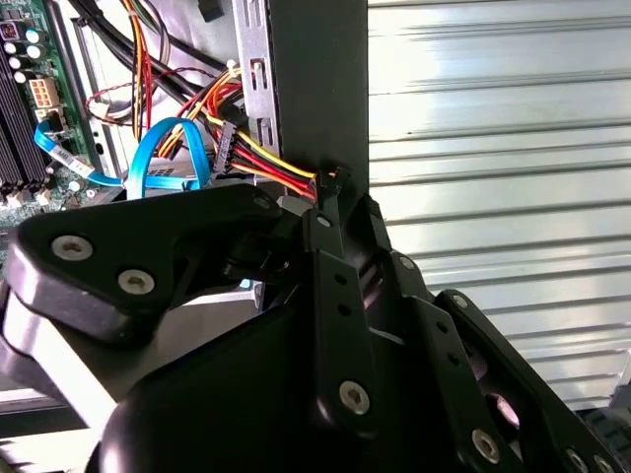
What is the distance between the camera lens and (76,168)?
256 mm

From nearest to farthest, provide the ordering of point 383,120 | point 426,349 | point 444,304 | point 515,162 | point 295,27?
point 426,349, point 444,304, point 295,27, point 383,120, point 515,162

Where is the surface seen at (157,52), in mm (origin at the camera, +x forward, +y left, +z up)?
(281, 114, 133)

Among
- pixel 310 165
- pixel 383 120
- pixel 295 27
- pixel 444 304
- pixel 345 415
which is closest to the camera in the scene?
pixel 345 415

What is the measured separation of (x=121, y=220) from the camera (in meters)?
0.083

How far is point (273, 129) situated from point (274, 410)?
0.387 feet

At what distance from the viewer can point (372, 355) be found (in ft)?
0.251

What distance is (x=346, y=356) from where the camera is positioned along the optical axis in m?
0.074

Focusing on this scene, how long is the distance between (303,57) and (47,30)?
0.751ft

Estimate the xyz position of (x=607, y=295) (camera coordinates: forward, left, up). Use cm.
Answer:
(43.4, -33.0, -6.8)

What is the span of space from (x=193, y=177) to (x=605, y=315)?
1.574 feet

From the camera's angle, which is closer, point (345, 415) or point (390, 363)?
point (345, 415)

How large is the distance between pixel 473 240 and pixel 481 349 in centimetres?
30.7

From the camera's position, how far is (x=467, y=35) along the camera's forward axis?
30.6 centimetres

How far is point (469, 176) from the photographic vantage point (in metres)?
0.359

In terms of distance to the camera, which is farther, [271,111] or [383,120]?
[383,120]

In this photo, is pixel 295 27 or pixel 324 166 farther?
pixel 324 166

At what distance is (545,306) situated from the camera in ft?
1.422

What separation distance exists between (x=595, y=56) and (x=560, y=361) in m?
0.345

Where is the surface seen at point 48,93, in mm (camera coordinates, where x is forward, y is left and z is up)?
(272, 187, 100)

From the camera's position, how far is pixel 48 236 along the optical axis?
0.236 ft

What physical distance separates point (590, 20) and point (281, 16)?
30.2 centimetres

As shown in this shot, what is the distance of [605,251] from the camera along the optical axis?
408 millimetres
